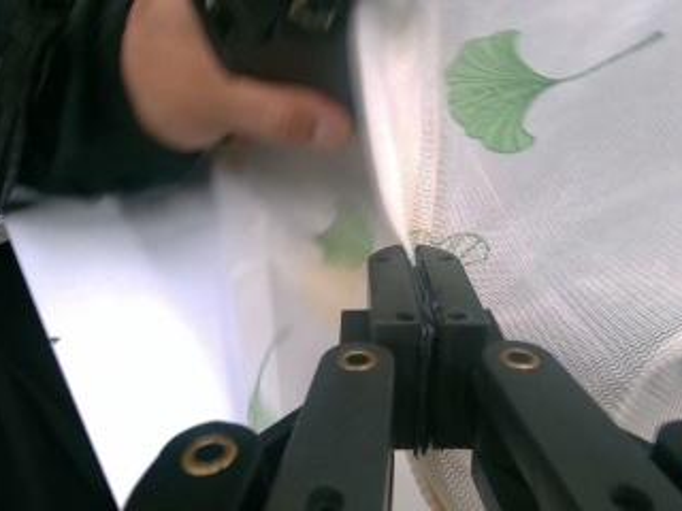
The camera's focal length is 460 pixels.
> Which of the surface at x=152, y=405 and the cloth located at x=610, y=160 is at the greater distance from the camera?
The surface at x=152, y=405
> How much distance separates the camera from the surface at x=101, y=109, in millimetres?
Around 208 mm
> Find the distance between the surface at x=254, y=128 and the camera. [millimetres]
Around 184 mm
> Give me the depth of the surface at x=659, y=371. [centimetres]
Around 11.9 cm
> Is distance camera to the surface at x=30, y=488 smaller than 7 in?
No
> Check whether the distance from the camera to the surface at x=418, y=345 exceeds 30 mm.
Yes
